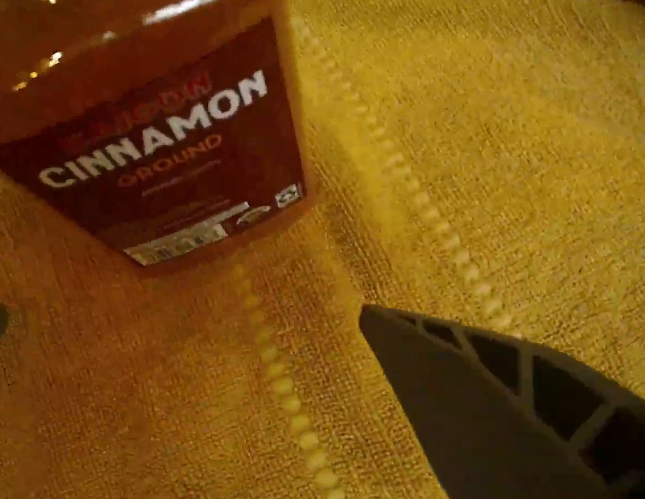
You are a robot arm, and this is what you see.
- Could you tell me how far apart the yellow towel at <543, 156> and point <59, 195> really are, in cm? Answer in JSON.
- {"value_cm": 16.9}
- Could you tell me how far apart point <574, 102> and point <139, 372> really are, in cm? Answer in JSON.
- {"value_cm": 19.0}
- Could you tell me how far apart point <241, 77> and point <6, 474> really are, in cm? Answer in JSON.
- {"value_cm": 17.0}
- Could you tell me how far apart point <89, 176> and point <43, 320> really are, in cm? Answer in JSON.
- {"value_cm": 10.7}
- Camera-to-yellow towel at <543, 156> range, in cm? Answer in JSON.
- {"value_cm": 20.5}
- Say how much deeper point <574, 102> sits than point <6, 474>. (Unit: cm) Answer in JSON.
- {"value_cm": 3.4}
